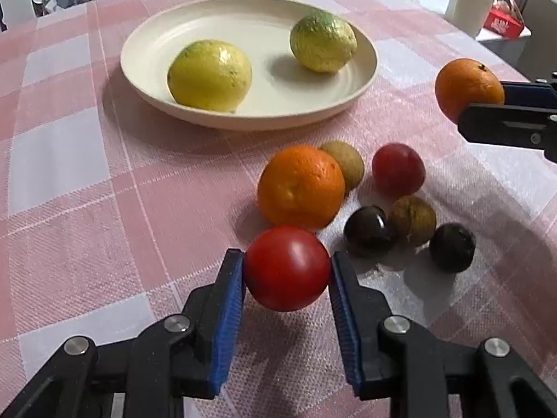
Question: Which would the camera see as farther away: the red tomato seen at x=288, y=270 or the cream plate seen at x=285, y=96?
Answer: The cream plate.

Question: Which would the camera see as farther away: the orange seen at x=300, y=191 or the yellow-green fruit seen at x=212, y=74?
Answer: The yellow-green fruit.

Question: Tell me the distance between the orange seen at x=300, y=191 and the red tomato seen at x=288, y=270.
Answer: Approximately 4.5 cm.

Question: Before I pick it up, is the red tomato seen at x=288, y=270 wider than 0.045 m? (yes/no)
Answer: No.

